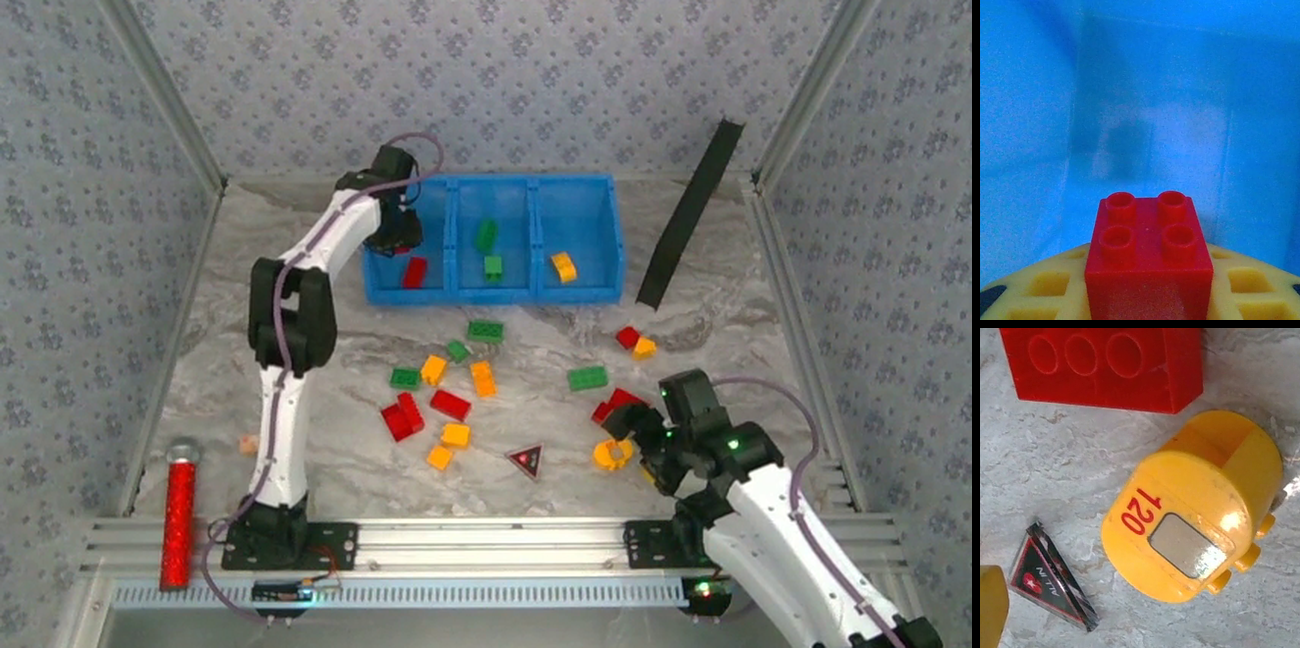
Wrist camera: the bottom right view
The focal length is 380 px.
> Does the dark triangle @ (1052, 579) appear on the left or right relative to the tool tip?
left
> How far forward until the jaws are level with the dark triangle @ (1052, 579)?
8.8 cm
